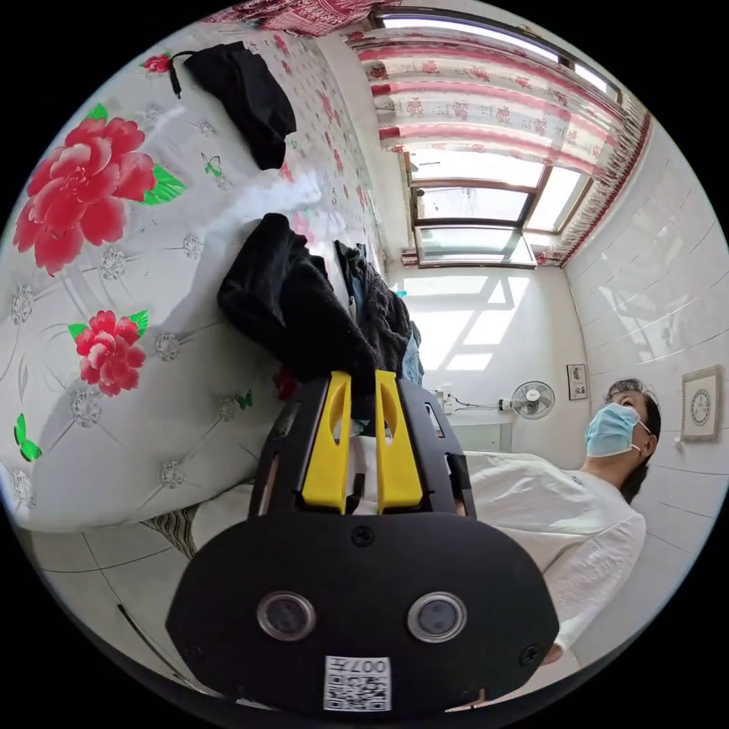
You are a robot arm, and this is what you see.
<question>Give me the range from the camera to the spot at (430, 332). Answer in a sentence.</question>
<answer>The camera sees the spot at (430, 332) at a depth of 2.64 m.</answer>
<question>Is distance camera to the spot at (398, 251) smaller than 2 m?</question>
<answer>no</answer>
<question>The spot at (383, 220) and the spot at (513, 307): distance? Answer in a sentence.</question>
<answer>The distance of the spot at (383, 220) from the spot at (513, 307) is about 2.00 m.</answer>
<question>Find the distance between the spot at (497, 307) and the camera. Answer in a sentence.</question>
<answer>Measured from the camera, the spot at (497, 307) is 2.43 m away.</answer>
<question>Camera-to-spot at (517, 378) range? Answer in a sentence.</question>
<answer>Looking through the camera, the spot at (517, 378) is about 2.28 m away.</answer>
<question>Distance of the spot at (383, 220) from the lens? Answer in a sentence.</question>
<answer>The spot at (383, 220) has a depth from the camera of 2.14 m.</answer>
